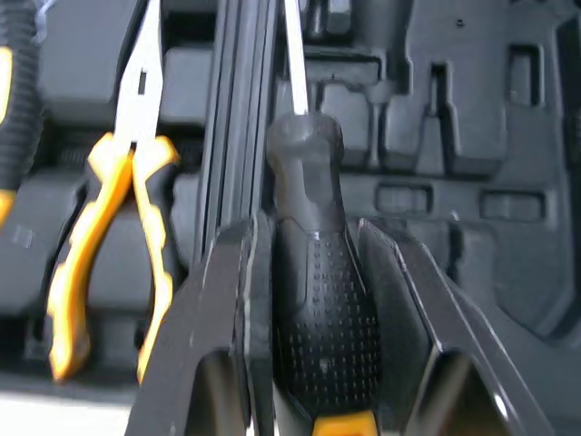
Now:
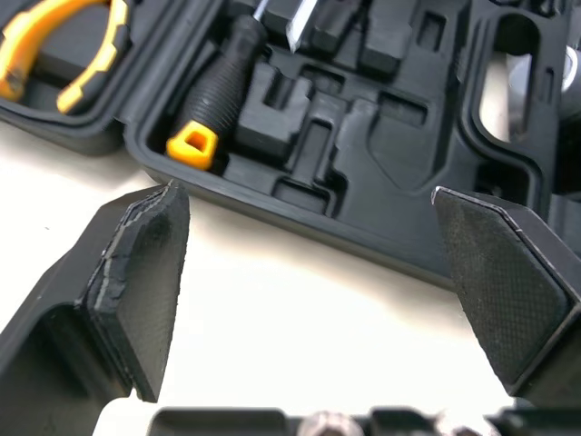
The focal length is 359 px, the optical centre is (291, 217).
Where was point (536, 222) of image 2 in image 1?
on the gripper
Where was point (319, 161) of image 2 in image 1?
hidden
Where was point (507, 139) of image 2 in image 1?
out of view
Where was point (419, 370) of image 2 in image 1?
out of view
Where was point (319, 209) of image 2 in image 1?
hidden
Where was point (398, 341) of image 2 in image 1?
out of view
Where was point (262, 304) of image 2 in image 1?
out of view
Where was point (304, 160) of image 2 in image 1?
hidden
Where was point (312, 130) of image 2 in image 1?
hidden
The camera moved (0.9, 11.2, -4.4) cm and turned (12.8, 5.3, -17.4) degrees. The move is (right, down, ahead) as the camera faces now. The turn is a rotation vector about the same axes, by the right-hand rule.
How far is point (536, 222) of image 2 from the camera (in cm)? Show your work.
Same point in image 1: it moves with the camera, so can't triangulate
Estimated depth ≈ 6.9 cm
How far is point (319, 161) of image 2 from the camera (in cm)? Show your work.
Same point in image 1: hidden, so can't triangulate
Estimated depth ≈ 16.7 cm
